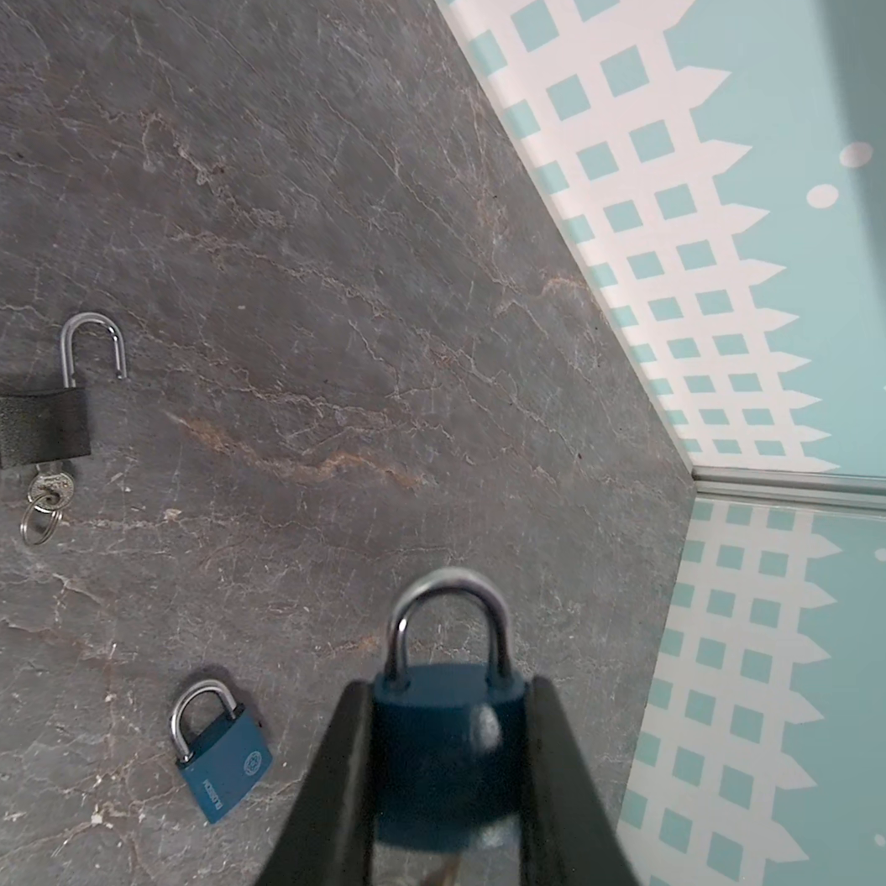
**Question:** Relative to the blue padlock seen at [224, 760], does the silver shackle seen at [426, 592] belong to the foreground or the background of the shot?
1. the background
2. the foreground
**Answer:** 2

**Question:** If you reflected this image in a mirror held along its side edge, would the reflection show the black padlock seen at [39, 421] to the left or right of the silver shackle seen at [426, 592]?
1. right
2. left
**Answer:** 1

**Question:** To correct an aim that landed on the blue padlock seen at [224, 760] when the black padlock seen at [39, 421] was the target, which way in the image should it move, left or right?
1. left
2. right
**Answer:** 1

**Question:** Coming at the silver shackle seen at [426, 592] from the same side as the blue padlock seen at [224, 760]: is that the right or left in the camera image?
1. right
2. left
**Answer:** 2

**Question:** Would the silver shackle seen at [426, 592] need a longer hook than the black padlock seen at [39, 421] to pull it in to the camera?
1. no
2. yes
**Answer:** 1

